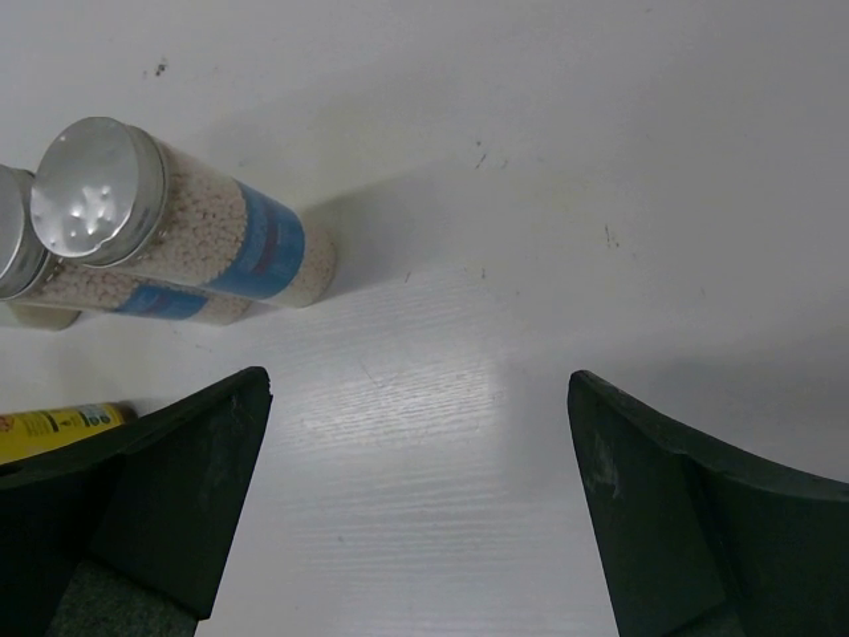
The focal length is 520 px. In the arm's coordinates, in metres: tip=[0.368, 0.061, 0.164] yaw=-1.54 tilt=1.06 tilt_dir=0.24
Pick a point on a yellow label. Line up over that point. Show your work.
Yellow label: pixel (33, 431)
Spot straight below the gripper: (519, 387)
Offset right in the picture ~ -0.268 m
Offset up in the picture ~ -0.027 m
Picture right, in the arm's axes = (cos(yaw), sin(yaw)) = (cos(-1.54), sin(-1.54)) = (0.031, -1.000)
Picture up, in the arm's axes = (-sin(yaw), cos(yaw)) = (1.000, 0.031)
Move = offset right * picture right + offset up * picture up = -0.268 * (0.031, -1.000) + (-0.027) * (1.000, 0.031) = (-0.035, 0.267) m
New position = tip + move = (0.368, 0.061) + (-0.035, 0.267) = (0.333, 0.328) m
Length of the move = sqrt((-0.035)**2 + 0.267**2) = 0.269 m
Lined up to begin with (within 0.02 m)? 0.269 >= 0.02, so no
